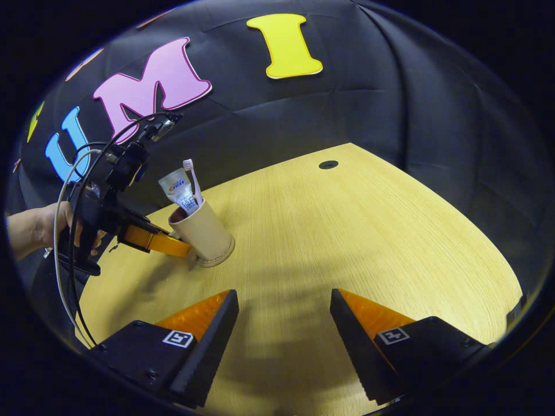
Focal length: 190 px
deeper object, the coaster at column 220, row 256 vs the bench at column 366, row 231:
the coaster
direct distance the coaster at column 220, row 256–the bench at column 366, row 231:
24 centimeters
range to the spot at column 344, row 192:
35 centimeters
the spot at column 209, row 167 camera distance:
56 centimeters
deeper of the spot at column 414, row 157 and the spot at column 214, row 318:
the spot at column 414, row 157
the spot at column 237, row 340 camera range:
17 centimeters
the spot at column 280, row 285 distance from lens:
22 centimeters
